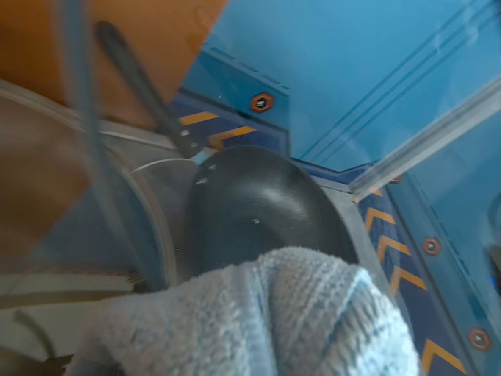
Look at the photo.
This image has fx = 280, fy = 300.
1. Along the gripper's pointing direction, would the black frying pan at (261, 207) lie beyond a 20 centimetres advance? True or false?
true
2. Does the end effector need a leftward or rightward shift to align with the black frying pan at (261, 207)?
The answer is left.
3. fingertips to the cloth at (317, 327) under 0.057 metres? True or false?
true
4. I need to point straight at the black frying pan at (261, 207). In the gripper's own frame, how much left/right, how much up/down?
It's 4.2 centimetres left and 18.0 centimetres down.
